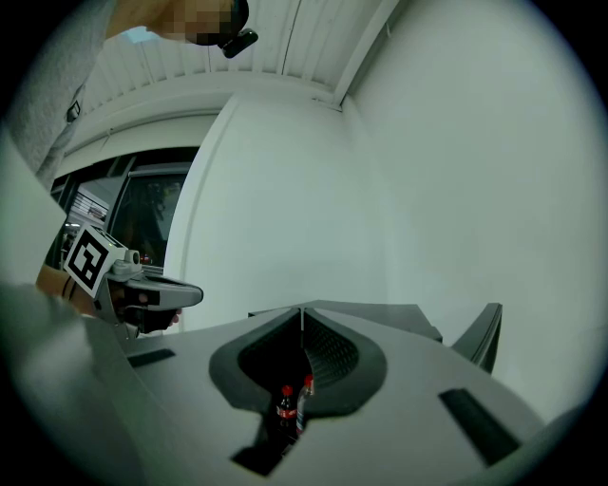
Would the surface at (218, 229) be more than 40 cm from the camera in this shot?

yes

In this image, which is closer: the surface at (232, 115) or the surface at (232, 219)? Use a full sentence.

Of the surface at (232, 115) and the surface at (232, 219), the one in front from the camera's view is the surface at (232, 219).

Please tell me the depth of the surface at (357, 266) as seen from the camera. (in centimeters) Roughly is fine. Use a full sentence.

The distance from the camera to the surface at (357, 266) is 72 cm.

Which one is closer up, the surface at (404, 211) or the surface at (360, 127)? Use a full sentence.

From the camera's viewpoint, the closer of the surface at (404, 211) and the surface at (360, 127) is the surface at (404, 211).

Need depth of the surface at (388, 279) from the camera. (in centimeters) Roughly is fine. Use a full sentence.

The surface at (388, 279) has a depth from the camera of 60 cm.

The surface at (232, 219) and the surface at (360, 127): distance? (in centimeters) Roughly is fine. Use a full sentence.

The direct distance between the surface at (232, 219) and the surface at (360, 127) works out to 107 cm.

